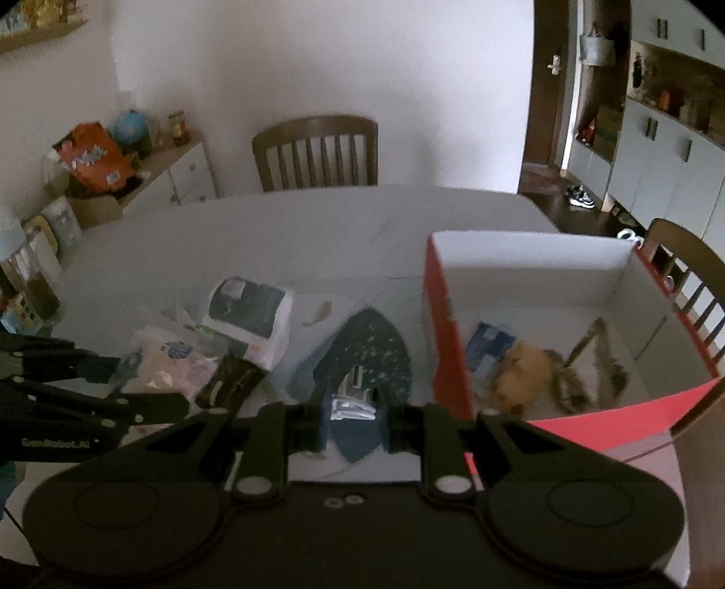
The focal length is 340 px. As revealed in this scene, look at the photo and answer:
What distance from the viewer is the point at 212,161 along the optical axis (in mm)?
1186

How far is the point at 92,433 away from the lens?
104 mm

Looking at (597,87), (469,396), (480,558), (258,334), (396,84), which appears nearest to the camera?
(480,558)

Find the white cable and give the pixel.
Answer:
(354, 403)

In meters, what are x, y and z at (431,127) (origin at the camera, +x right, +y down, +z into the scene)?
(0.284, -0.685, 1.103)

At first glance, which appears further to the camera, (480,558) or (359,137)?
(359,137)

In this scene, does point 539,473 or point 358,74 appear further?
point 358,74

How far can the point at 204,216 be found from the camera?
0.627 meters

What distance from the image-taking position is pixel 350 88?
1007 mm

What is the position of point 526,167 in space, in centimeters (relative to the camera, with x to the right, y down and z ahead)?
(150.1, -126.5, 250.5)

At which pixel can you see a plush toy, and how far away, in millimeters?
(521, 376), 270 millimeters

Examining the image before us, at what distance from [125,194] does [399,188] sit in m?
0.725

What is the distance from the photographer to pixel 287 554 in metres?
0.038

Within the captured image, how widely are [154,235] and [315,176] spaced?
29.20 inches

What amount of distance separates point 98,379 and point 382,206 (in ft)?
1.716

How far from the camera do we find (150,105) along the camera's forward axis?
38.47 inches

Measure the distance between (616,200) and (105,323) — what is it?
2782mm

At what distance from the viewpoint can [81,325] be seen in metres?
0.426

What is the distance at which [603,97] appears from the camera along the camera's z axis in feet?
5.554
